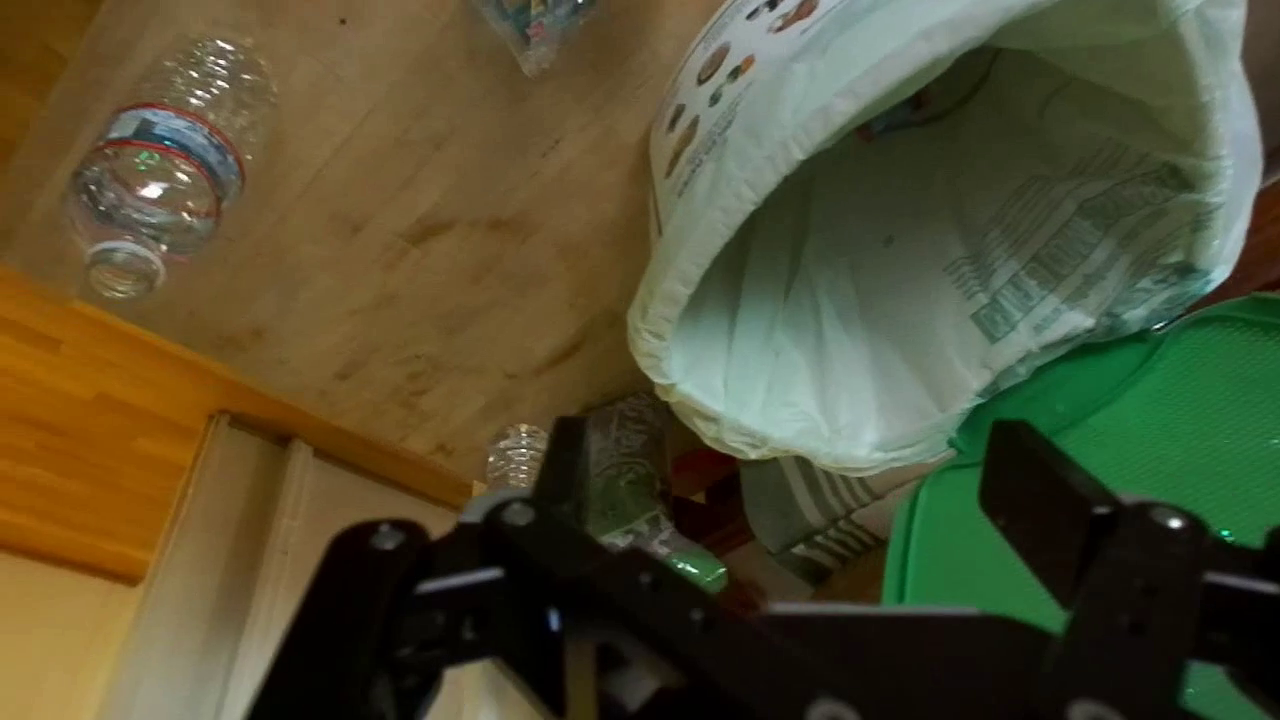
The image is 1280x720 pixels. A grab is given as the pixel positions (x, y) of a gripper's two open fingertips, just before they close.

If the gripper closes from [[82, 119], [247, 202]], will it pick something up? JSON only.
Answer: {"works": false, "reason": "misses"}

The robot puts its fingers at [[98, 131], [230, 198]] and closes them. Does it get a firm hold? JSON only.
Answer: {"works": false, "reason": "misses"}

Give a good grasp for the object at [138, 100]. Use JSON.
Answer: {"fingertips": [[42, 200], [203, 273]]}

